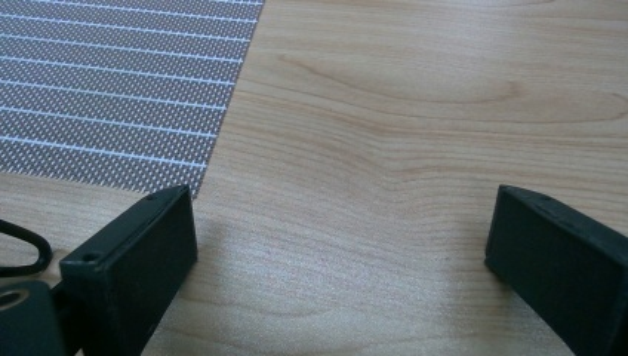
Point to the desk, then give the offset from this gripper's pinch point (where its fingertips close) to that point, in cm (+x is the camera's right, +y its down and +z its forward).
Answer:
[385, 111], offset (1.9, -3.2, 1.1)

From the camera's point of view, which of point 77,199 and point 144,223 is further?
point 77,199

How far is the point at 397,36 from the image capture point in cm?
14.3

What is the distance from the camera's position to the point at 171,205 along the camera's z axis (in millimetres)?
74

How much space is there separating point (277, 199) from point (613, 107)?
135mm

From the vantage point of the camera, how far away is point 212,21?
0.481 ft

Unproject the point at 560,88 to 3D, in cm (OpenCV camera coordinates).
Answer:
(10.0, -3.6, 12.9)

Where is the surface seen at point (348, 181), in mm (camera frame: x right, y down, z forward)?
(12, 1, 110)

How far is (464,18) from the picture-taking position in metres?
0.149

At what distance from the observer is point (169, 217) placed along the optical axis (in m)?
0.073

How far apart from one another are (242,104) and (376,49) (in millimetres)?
63

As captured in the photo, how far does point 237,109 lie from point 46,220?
7.3 cm

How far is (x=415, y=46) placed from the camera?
14.0cm

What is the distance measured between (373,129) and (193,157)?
6.6 cm

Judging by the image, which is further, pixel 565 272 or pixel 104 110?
pixel 104 110

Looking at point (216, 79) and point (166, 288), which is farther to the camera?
point (216, 79)

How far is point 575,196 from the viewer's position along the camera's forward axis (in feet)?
0.354

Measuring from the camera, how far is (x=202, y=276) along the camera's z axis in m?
0.096
